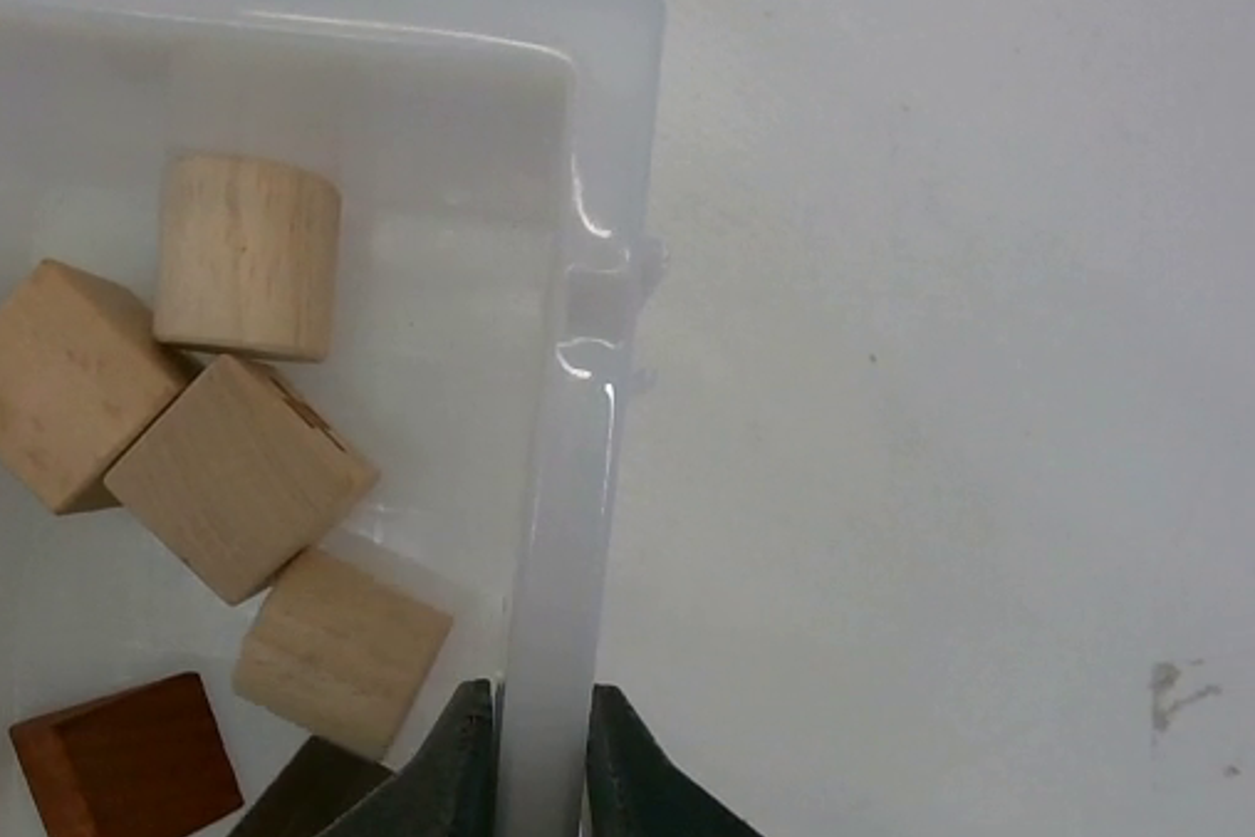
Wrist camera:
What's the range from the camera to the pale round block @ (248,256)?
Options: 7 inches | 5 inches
7 inches

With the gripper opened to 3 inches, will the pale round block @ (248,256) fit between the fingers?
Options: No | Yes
Yes

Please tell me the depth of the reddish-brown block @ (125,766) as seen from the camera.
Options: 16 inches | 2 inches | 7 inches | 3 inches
7 inches

